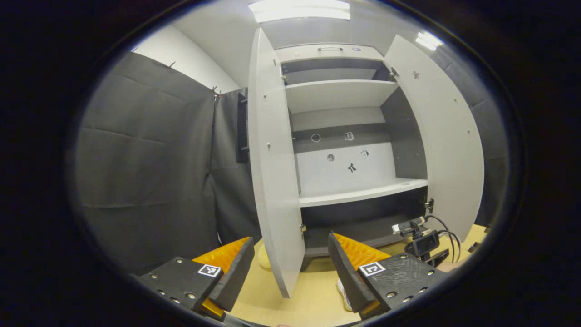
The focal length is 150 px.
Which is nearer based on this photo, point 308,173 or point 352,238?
point 352,238

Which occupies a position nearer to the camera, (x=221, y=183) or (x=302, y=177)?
(x=302, y=177)

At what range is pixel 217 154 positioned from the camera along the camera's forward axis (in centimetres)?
109.3

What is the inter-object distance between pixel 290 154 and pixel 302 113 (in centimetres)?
45.6

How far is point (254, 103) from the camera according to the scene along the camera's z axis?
20.8 centimetres

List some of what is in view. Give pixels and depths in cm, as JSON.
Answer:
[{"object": "cabinet", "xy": [358, 195], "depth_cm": 42.1}]

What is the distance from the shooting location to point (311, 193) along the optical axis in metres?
0.758

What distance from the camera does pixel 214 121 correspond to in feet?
3.732

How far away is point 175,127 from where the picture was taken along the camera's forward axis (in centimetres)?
78.0

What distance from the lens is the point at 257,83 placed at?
21.7 cm

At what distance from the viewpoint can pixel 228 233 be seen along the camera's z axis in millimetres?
1036

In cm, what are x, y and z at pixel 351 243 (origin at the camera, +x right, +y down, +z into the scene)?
(6.4, 9.3, 12.1)

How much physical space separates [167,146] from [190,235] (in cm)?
69.4

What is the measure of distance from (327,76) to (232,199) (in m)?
1.183

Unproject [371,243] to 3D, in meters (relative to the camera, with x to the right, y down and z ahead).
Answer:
(0.290, 0.315, 0.388)

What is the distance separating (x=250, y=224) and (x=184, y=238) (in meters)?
0.543

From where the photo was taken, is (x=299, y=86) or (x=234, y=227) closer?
(x=299, y=86)

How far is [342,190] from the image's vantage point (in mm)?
729
